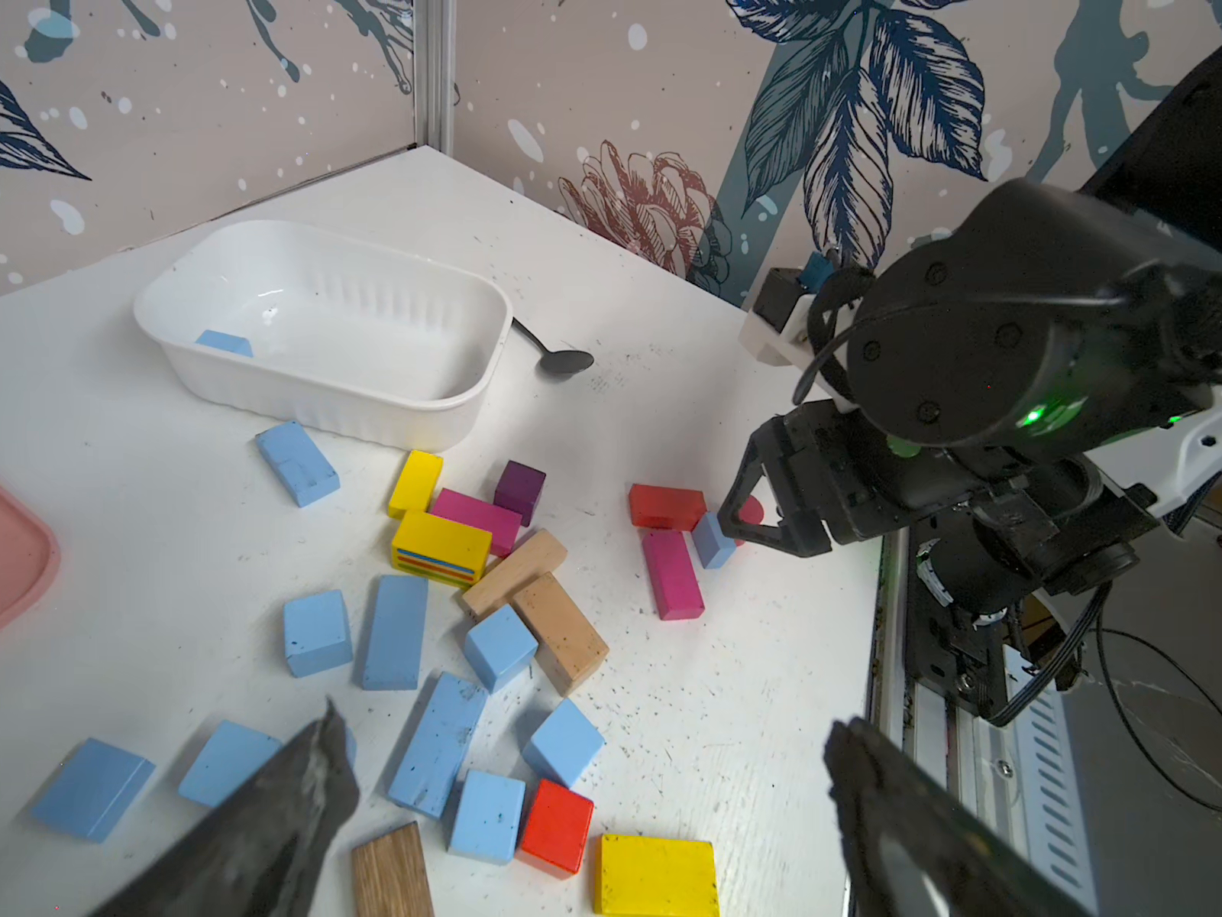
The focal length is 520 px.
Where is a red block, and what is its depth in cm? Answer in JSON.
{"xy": [554, 838], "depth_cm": 24.3}
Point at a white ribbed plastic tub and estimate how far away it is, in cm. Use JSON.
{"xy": [376, 332], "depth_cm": 47.2}
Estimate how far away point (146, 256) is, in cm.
46.6
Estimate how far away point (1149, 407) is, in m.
0.159
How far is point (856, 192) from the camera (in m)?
0.585
